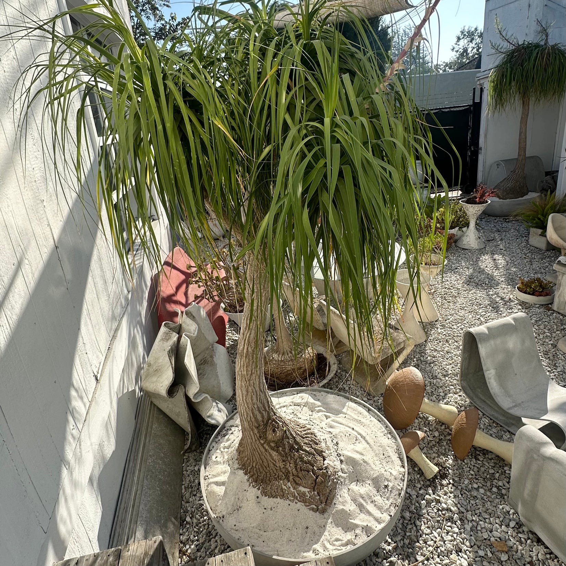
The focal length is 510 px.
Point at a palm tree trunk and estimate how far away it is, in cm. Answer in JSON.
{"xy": [265, 429], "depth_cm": 211.8}
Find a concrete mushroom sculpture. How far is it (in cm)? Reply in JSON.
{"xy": [412, 400], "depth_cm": 250.4}
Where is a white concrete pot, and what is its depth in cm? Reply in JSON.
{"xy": [422, 300], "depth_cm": 344.0}
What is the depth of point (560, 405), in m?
2.606
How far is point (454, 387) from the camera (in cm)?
295.8
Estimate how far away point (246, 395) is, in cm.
209.1
